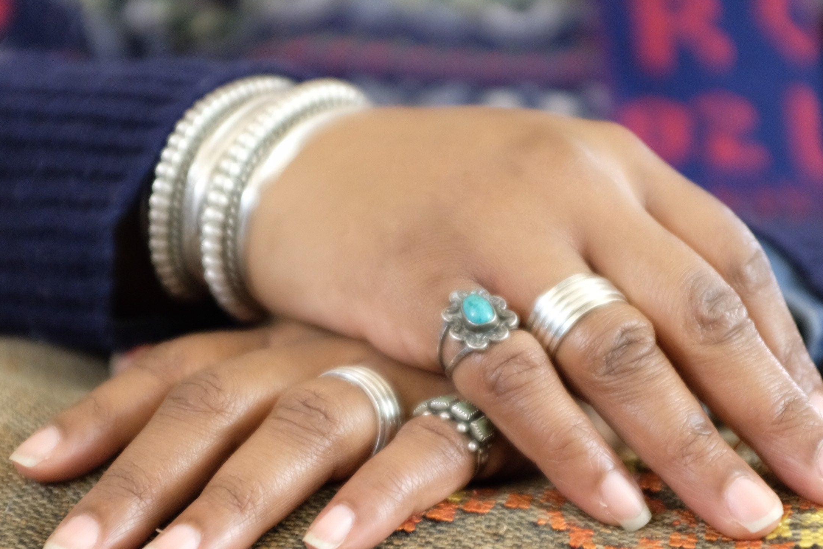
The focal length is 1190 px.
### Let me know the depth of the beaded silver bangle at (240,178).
Estimated at 311 millimeters.

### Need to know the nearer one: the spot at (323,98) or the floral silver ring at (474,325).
The floral silver ring at (474,325), I think.

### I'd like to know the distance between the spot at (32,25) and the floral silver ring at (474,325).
238 millimeters

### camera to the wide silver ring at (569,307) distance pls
It's 262 millimeters away.

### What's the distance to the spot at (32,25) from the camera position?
About 411 millimeters from the camera.

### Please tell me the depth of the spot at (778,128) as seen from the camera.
I'd say 434 millimeters.

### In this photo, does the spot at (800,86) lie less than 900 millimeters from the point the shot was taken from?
Yes.

